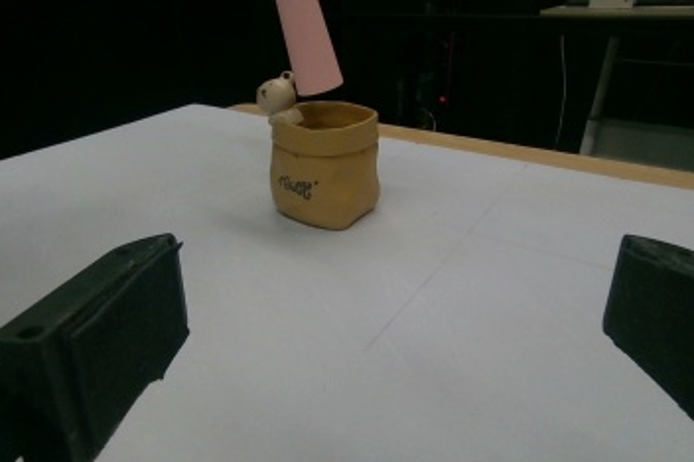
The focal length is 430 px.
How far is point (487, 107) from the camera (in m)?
1.76
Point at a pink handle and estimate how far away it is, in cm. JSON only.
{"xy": [308, 44], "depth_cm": 25.9}
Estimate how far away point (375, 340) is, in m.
0.22
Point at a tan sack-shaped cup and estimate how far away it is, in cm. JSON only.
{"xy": [326, 168], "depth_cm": 29.3}
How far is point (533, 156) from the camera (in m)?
0.47
